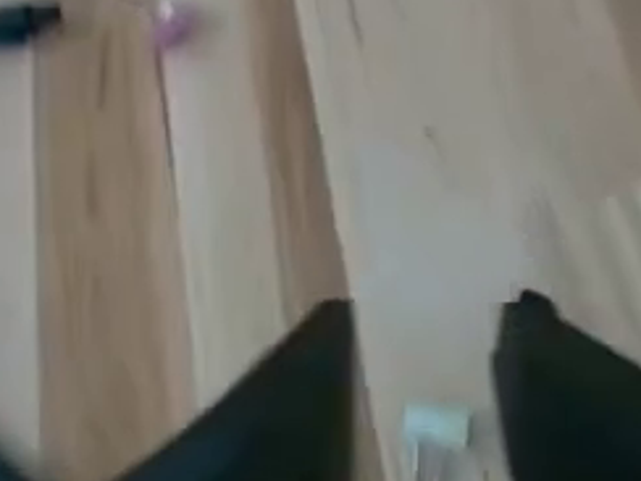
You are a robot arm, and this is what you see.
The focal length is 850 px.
pixel (397,456) depth (millimetres): 207
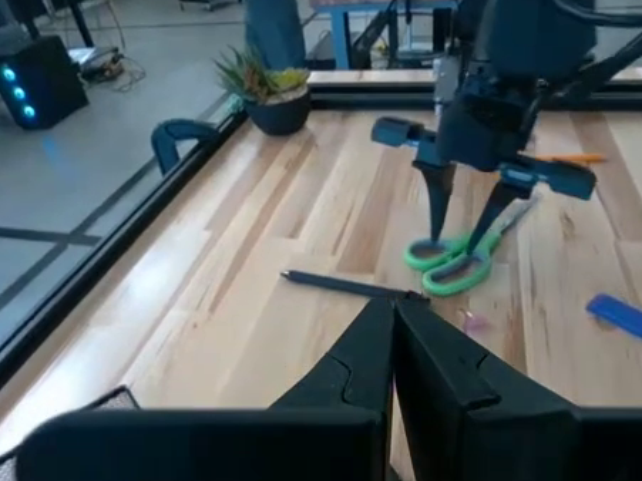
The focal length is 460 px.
pixel (508,177) depth (millimetres): 367
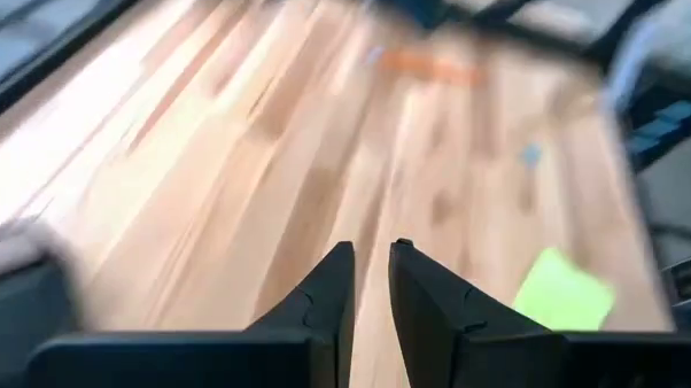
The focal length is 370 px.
pixel (186,311) depth (millimetres): 310
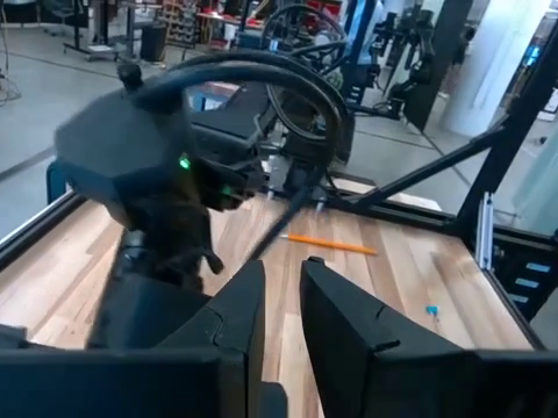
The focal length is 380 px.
pixel (8,76) depth (millimetres): 3893
